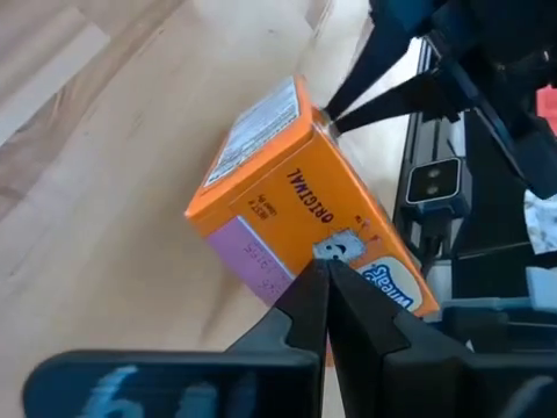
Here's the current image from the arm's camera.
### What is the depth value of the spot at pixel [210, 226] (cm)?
Somewhere near 11.3 cm.

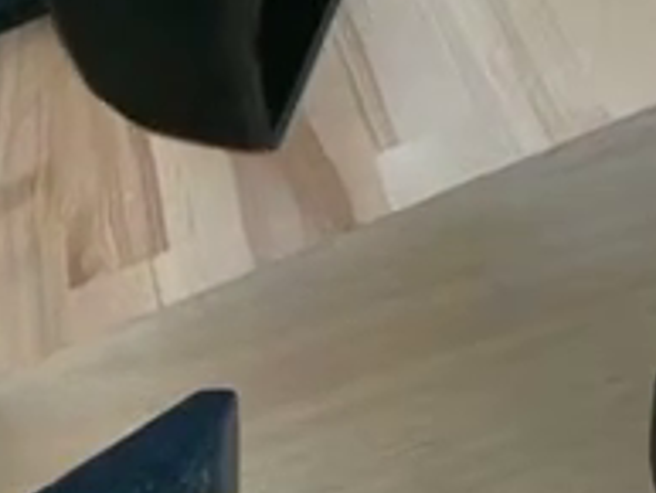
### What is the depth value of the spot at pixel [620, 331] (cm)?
Somewhere near 19.4 cm.

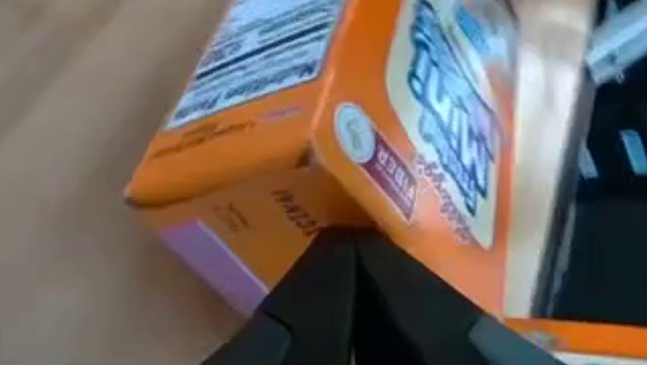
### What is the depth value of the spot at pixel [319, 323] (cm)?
Somewhere near 7.2 cm.

